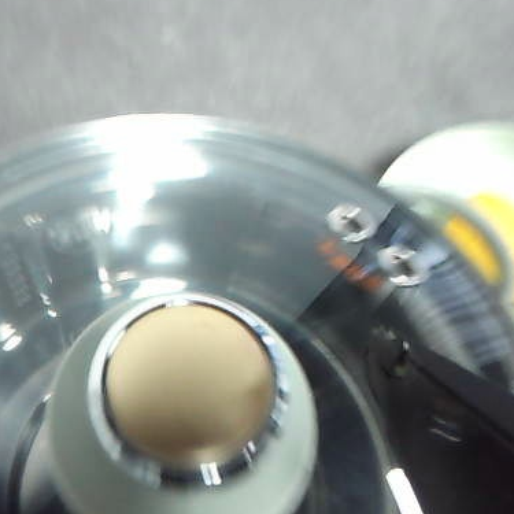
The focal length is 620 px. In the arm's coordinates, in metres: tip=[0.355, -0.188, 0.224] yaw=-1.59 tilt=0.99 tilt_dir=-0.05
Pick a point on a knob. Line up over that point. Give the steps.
Knob: at (189, 388)
Where the gripper would land: (179, 368)
Gap right in the image ≈ 0.003 m
Gap up in the image ≈ -0.005 m
Image right, in the arm's axes = (cos(yaw), sin(yaw)) = (cos(-1.59), sin(-1.59)) = (-0.019, -1.000)
Image up, in the arm's axes = (-sin(yaw), cos(yaw)) = (1.000, -0.019)
Move = gap right · image right + gap up · image up = 0.003 · (-0.019, -1.000) + (-0.005) · (1.000, -0.019) = (-0.005, -0.003) m
Goal = tip + move = (0.355, -0.188) + (-0.005, -0.003) = (0.350, -0.191) m
Distance to move = √((-0.005)² + (-0.003)²) = 0.006 m
Lined up to begin with (within 0.02 m)? 0.006 < 0.02, so yes
